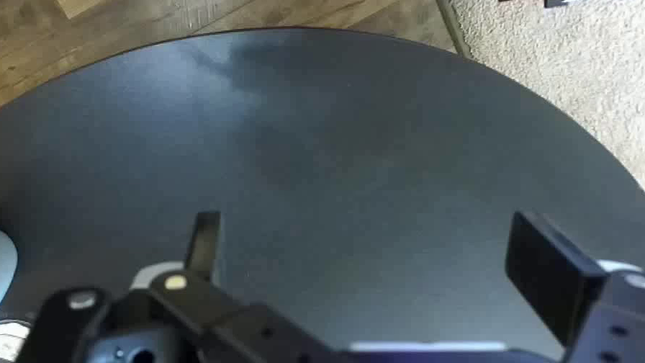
For this image, determine the depth of point [450, 263]. Give it in cm. roughly 58.3 cm
What is the distance between the camera and point [144, 148] (cm)? roughly 50.0 cm
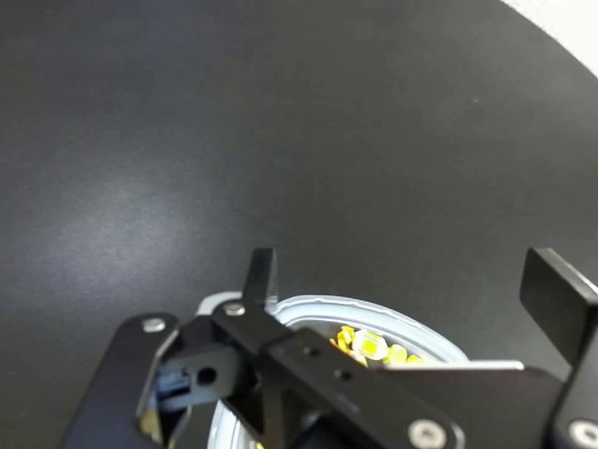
For this image, determine the depth of point [569, 127]. Give it in cm. roughly 40.4 cm
What is the distance between the camera and point [154, 301] (cm)? roughly 37.1 cm
